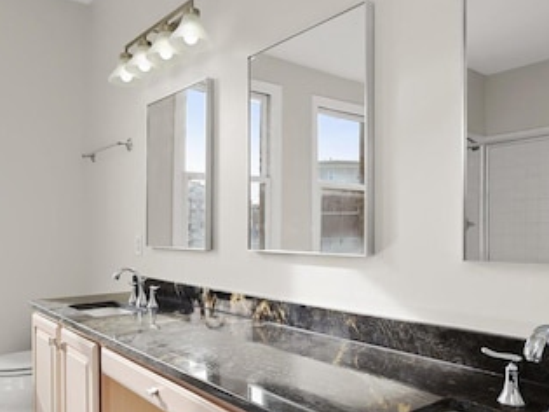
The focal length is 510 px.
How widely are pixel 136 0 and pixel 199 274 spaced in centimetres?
172

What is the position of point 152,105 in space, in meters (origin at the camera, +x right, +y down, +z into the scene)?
(-0.67, -0.55, 2.78)

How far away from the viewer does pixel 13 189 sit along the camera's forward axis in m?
3.36

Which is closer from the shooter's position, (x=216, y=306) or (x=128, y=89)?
(x=216, y=306)

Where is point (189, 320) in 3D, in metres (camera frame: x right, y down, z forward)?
(-0.35, 0.47, 2.09)

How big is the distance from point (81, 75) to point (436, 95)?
300 centimetres

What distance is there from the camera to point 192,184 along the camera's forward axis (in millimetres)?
2418

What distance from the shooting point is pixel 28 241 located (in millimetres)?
3416

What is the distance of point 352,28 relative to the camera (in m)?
1.63

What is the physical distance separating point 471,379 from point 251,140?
1.23 meters

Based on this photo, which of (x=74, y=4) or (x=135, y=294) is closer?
(x=135, y=294)

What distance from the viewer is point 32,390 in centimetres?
276

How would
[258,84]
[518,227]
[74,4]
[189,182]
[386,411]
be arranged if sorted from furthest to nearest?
1. [74,4]
2. [189,182]
3. [258,84]
4. [518,227]
5. [386,411]

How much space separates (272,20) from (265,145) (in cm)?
49

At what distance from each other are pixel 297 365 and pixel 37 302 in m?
1.75

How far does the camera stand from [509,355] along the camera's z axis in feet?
3.89

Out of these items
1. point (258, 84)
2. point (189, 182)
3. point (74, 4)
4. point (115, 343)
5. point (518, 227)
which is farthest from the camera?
point (74, 4)

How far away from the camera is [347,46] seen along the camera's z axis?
1652 mm

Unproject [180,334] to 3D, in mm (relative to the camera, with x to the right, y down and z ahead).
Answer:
(-339, 463, 1819)

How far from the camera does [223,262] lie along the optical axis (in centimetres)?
223

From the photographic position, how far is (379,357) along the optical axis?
1.43 metres

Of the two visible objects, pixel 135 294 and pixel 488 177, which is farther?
pixel 135 294

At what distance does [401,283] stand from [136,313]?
1.35 m
